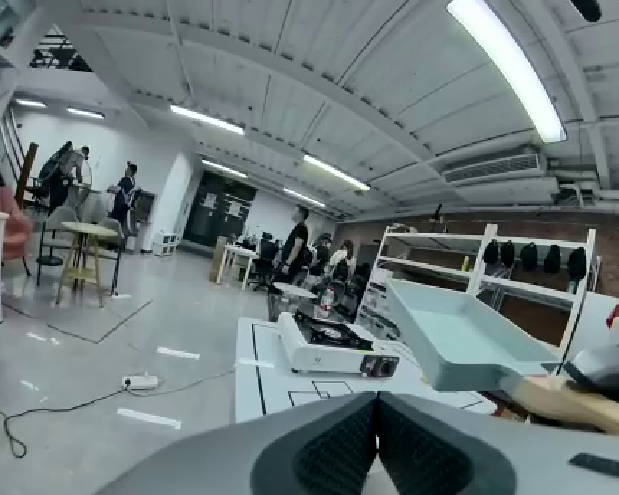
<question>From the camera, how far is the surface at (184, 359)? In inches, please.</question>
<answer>65.3</answer>
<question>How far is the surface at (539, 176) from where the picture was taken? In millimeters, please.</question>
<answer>1452</answer>
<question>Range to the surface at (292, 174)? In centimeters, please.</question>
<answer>579.0</answer>
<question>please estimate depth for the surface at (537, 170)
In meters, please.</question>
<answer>1.374</answer>
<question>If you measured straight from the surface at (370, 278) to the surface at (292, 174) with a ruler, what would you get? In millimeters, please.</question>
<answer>3472</answer>
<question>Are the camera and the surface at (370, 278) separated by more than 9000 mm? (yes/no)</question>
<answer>no</answer>
